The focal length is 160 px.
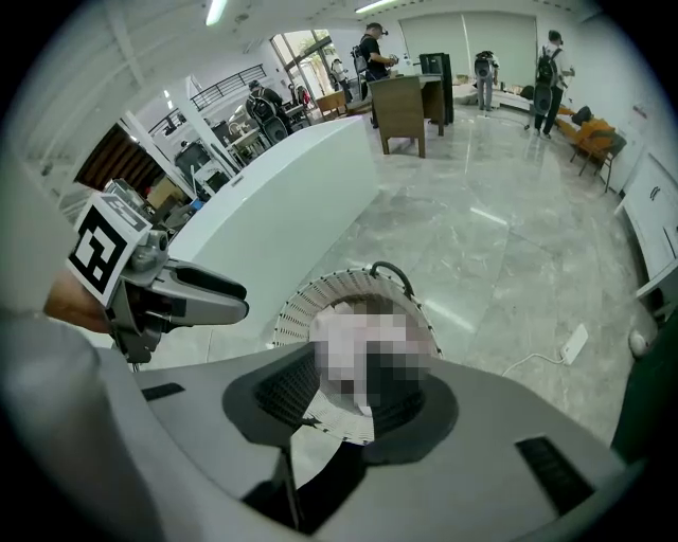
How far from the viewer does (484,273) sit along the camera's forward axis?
24.96 inches

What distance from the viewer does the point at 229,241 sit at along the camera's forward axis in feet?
1.85

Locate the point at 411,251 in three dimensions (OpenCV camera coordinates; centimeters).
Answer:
(38.8, -7.6, 83.6)

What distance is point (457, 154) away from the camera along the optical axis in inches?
46.56

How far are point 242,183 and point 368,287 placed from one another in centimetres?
94.3

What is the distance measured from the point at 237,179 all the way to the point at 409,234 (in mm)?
1196

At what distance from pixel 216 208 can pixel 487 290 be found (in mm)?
1457

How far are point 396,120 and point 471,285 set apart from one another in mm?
1499

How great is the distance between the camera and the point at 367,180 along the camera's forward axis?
3.359 feet

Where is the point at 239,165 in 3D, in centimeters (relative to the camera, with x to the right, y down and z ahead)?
(-199.9, -198.5, 259.3)

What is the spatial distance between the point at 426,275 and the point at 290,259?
70.0 cm

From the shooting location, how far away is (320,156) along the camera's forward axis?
2.295 ft

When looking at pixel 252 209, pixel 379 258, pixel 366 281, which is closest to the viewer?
pixel 366 281

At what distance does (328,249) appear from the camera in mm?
1033

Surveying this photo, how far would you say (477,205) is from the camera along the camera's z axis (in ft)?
2.74

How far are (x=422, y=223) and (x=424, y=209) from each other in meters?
0.14

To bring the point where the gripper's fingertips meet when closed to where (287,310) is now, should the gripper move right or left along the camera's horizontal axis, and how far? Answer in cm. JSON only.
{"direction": "left", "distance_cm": 15.0}

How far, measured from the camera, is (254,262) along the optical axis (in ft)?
2.24

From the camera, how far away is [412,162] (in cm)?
129.0

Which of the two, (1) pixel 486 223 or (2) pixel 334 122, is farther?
(2) pixel 334 122

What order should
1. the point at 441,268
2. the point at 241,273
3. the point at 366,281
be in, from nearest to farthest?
the point at 366,281, the point at 241,273, the point at 441,268

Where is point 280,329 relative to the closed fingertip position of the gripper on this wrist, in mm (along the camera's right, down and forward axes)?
(-151, 116, 285)

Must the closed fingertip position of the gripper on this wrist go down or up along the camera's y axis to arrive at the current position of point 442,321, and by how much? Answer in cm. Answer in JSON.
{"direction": "down", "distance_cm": 19.0}

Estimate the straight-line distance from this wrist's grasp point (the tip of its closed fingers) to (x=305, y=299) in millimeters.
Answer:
390

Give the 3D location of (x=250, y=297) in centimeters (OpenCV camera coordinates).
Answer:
(-44.7, 16.2, 73.1)

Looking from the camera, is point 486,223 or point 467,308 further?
point 486,223

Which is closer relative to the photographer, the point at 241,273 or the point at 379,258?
the point at 241,273
